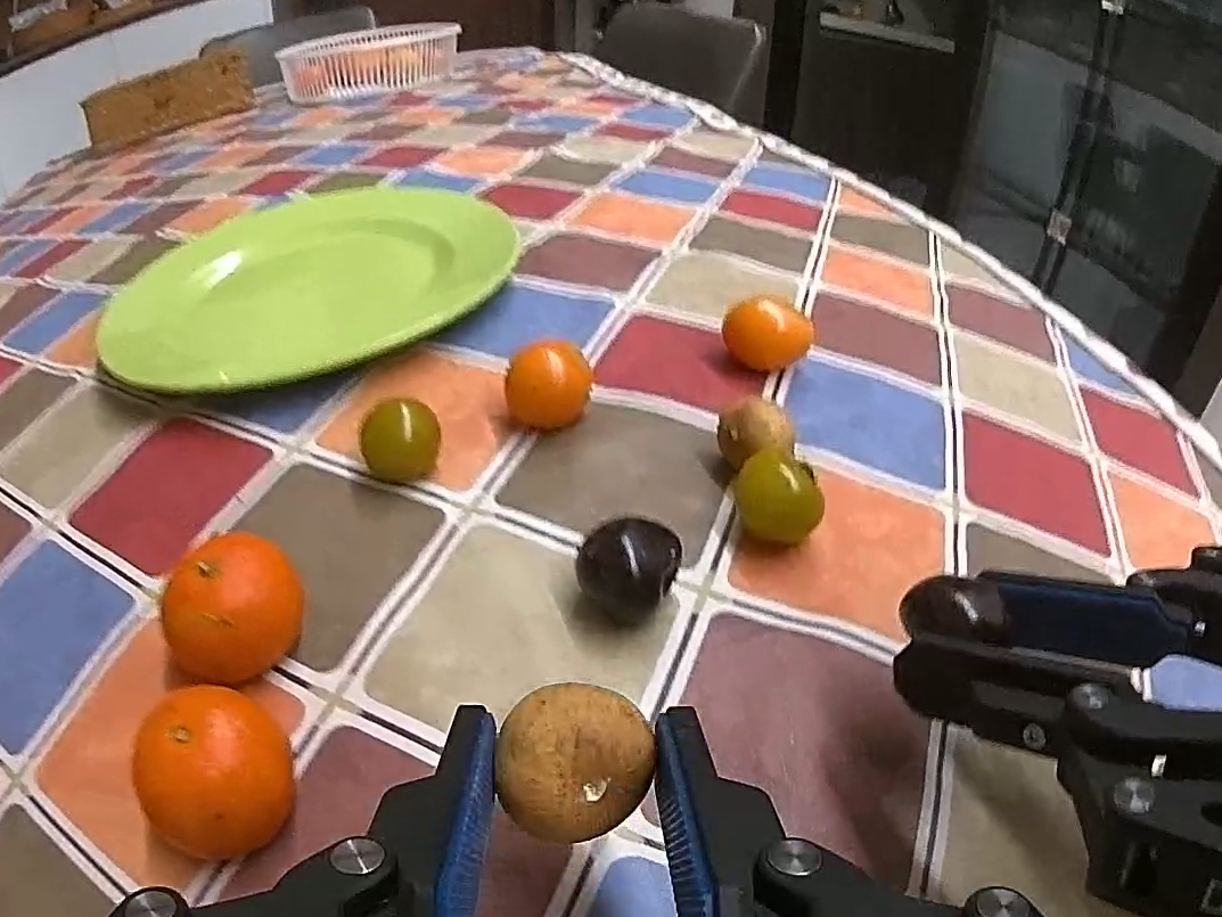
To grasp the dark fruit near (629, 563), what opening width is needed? 2.6 centimetres
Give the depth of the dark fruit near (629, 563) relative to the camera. 17.9 centimetres
